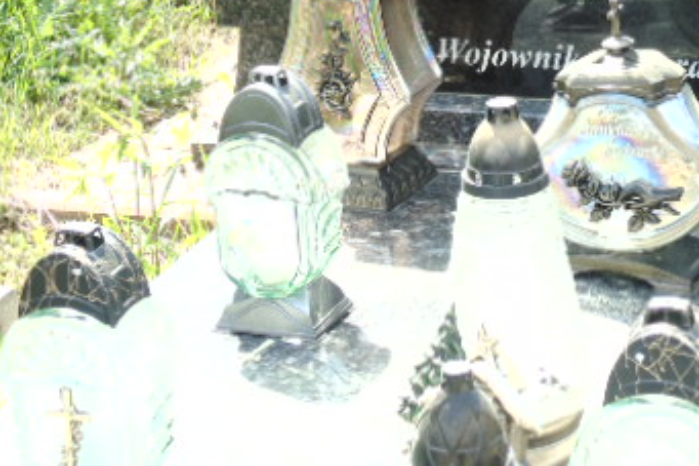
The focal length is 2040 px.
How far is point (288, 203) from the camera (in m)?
2.129
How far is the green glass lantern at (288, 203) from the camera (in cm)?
218.0
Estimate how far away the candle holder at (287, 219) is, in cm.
218.0
